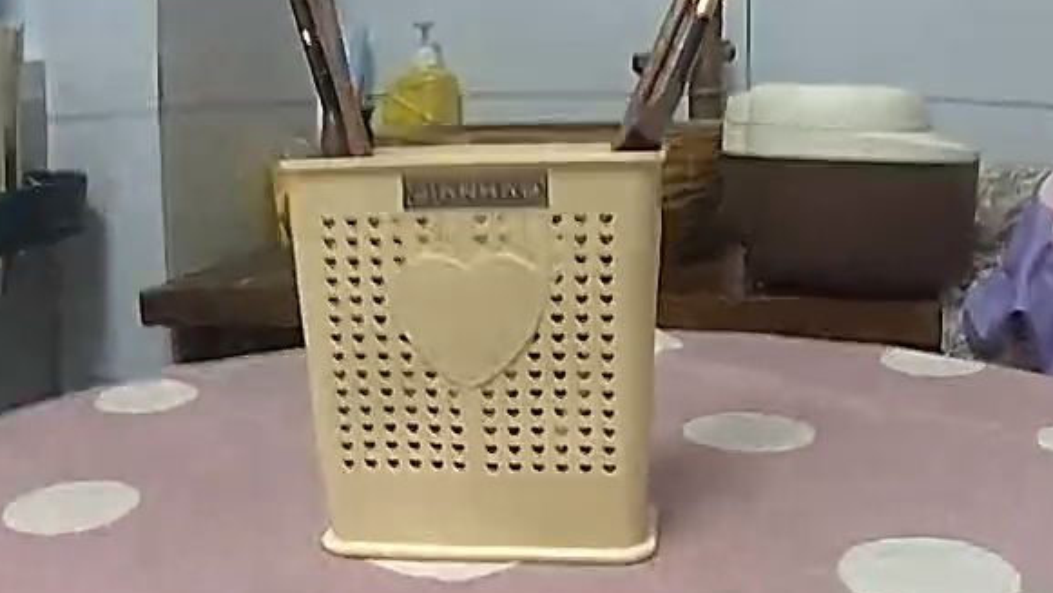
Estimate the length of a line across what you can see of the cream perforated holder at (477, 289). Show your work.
Actual size ~ 13.1 cm
Edge pixels: (307, 352), (653, 352)
Size in the image = 653 - 307 = 346 px
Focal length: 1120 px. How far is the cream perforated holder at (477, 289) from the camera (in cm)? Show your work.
Depth = focal length * actual size / size in the image = 1120 * 13.1 / 346 = 42.4 cm
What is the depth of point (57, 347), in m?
1.139
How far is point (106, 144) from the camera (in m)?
1.082
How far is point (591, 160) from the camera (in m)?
0.383
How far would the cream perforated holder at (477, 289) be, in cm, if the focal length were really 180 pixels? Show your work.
Depth = focal length * actual size / size in the image = 180 * 13.1 / 346 = 6.8 cm
